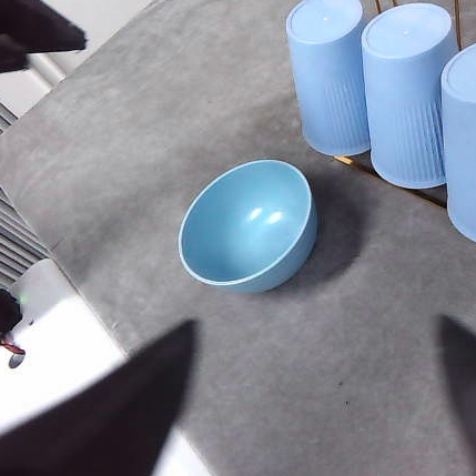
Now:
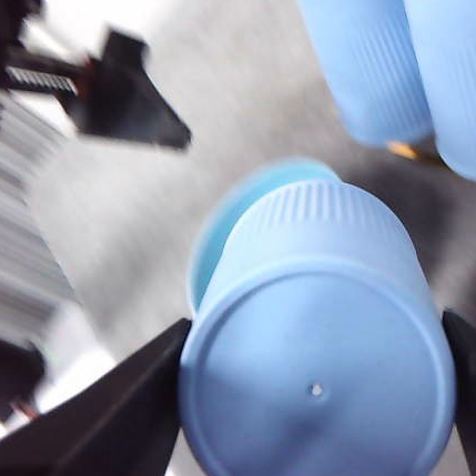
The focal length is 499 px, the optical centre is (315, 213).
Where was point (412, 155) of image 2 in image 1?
[351, 166]
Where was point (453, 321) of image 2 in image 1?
on the gripper
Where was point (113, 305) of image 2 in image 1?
[88, 260]
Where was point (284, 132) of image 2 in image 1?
[251, 135]
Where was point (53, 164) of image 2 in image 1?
[14, 132]
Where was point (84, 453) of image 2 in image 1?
on the gripper
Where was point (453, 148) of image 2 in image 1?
[382, 164]
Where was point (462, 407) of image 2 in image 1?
on the gripper
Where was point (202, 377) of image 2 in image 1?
moved
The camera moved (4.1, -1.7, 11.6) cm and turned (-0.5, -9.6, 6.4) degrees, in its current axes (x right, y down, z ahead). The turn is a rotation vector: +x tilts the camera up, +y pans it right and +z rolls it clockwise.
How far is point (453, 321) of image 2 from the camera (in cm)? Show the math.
Match in image 1: it moves with the camera, so can't triangulate
Estimated depth: about 11.5 cm
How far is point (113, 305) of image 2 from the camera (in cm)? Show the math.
Match in image 1: (88, 260)
Lens distortion: small
With the camera's turn undone = (88, 260) rotated by (0.5, 9.6, -6.4) degrees = (188, 272)
Shift in x = 188 - 113 = 75 px
Pixels from centre = 188 - 315 = -127 px
Depth = (focal length * move right - pixels from centre * move ahead) / shift = (499 * 4.1 - (-127) * 11.6) / 75 = (2045.9 - (-1473.2)) / 75 = 3519.1 / 75 = 46.9 cm
